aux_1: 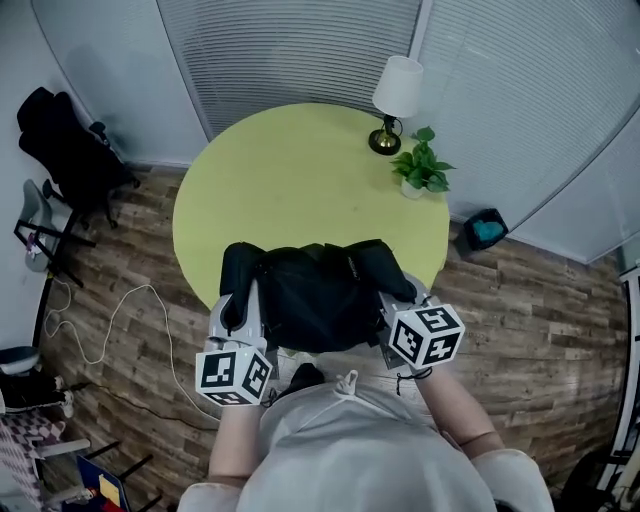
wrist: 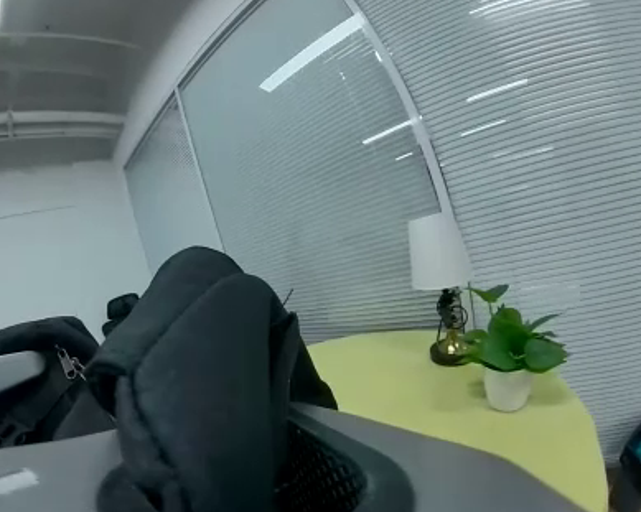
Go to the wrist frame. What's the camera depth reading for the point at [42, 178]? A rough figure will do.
133 cm

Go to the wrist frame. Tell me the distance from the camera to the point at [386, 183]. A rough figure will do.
89 cm

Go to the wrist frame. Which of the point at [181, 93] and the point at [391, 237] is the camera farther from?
the point at [181, 93]

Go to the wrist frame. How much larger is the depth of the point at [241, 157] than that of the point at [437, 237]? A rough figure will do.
58 cm

